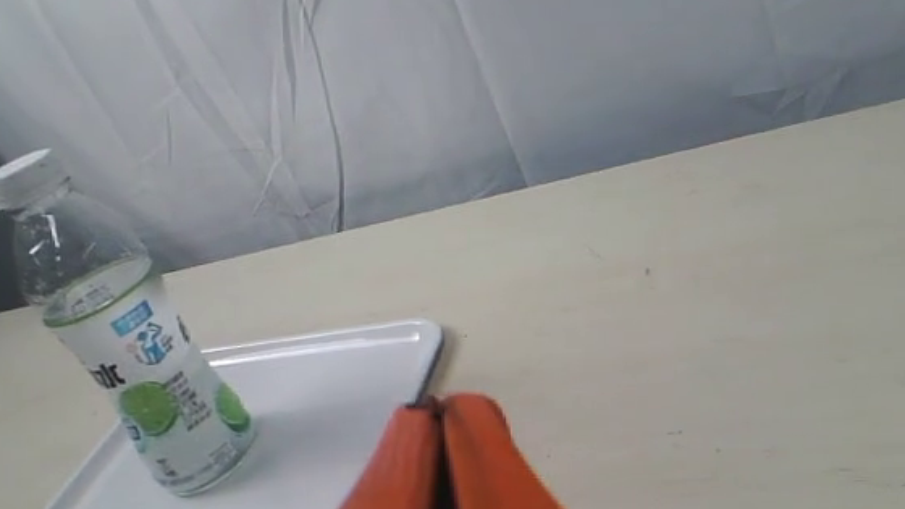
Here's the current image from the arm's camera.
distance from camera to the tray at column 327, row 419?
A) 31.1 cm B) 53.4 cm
B
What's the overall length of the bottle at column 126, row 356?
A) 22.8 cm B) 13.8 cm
A
